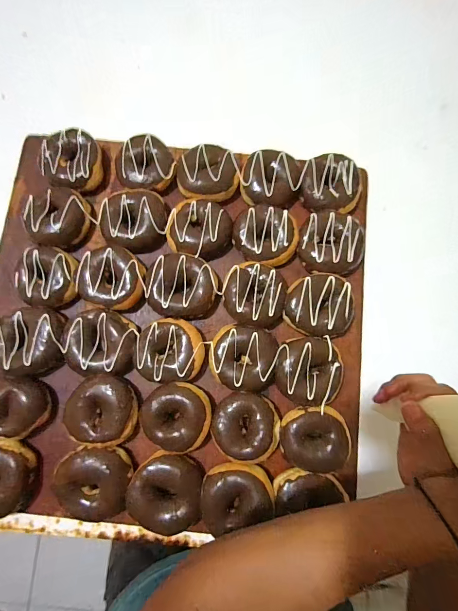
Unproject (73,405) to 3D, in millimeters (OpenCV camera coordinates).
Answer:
(-211, 135, 417)

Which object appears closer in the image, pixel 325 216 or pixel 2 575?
pixel 325 216

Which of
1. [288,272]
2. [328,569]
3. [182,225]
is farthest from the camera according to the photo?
[288,272]

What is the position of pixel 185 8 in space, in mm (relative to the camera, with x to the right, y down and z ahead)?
(-90, -621, 644)

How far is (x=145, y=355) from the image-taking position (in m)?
0.429

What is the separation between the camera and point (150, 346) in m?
0.428

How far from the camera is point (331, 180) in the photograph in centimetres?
47.3

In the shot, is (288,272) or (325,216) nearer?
(325,216)

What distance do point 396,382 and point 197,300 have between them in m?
0.263

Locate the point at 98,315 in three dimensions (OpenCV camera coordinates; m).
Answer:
(-0.187, 0.014, 0.440)

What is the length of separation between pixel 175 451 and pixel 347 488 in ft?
0.807

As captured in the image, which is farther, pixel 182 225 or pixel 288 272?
pixel 288 272

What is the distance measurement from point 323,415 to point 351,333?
0.128 meters

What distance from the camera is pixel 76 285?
0.453 m

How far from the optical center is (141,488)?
1.308 ft

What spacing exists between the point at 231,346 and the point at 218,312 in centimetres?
6.4

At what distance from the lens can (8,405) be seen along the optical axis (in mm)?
416

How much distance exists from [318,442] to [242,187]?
38.9 centimetres

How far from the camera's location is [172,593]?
0.236 metres

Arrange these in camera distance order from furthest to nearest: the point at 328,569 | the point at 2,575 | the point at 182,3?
the point at 2,575 > the point at 182,3 > the point at 328,569

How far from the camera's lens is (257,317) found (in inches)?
16.94

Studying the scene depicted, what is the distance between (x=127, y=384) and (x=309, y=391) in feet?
0.833

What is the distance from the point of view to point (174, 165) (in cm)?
48.4
